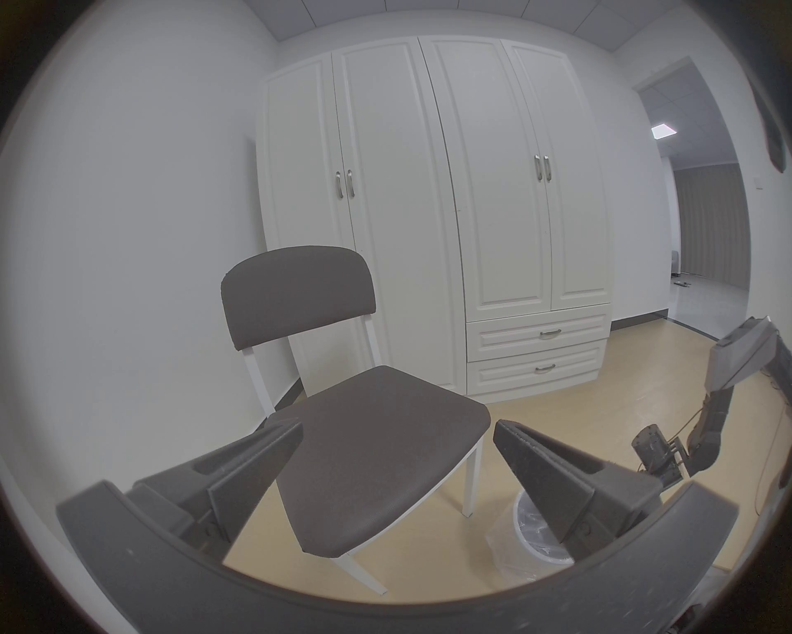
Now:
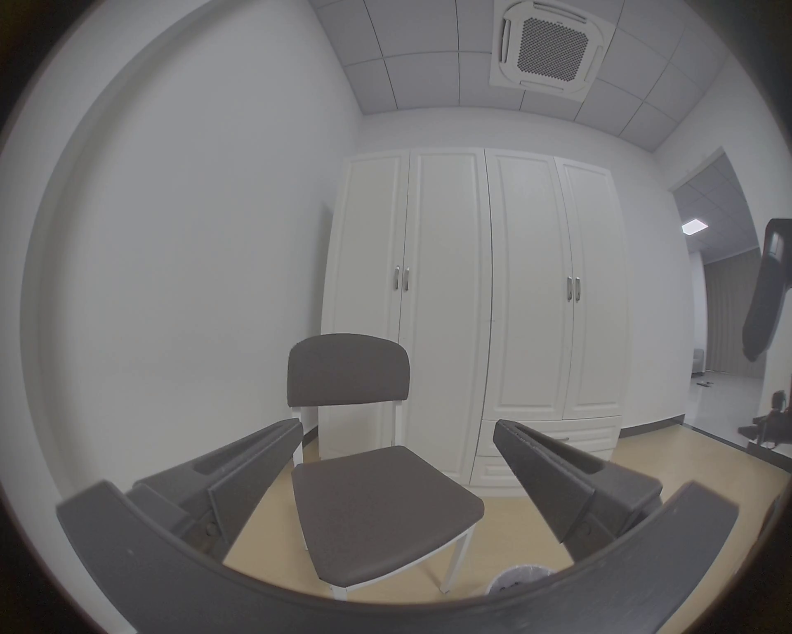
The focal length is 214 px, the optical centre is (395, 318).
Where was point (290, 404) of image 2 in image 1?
[237, 345]
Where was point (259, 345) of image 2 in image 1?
[210, 304]
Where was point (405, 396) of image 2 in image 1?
[373, 309]
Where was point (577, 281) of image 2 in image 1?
[546, 161]
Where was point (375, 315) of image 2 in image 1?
[325, 232]
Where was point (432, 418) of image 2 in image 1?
[413, 331]
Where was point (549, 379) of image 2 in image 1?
[530, 268]
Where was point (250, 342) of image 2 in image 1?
[198, 303]
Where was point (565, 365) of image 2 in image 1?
[545, 251]
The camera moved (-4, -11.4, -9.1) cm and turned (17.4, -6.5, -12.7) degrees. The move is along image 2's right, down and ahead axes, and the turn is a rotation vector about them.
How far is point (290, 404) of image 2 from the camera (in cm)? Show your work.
Same point in image 1: (237, 345)
Lens distortion: too large to triangulate
Estimated depth ~ 50.6 cm
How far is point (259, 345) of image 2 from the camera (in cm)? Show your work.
Same point in image 1: (210, 304)
Lens distortion: too large to triangulate
Estimated depth ~ 88.7 cm
